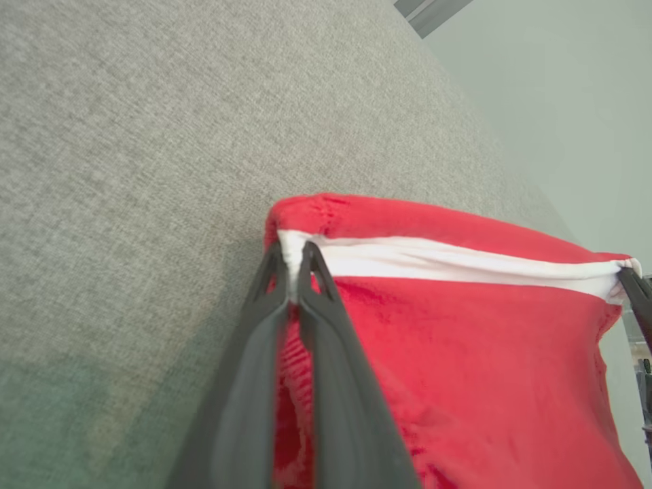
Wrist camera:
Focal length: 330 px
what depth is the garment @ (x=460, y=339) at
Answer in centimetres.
Roughly 18.0 centimetres
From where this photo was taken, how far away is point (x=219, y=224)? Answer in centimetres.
Roughly 11.3 centimetres
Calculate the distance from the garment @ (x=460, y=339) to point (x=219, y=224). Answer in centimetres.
Roughly 13.7 centimetres
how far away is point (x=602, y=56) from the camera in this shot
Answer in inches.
Roughly 21.5 inches
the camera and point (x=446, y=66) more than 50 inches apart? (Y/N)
N
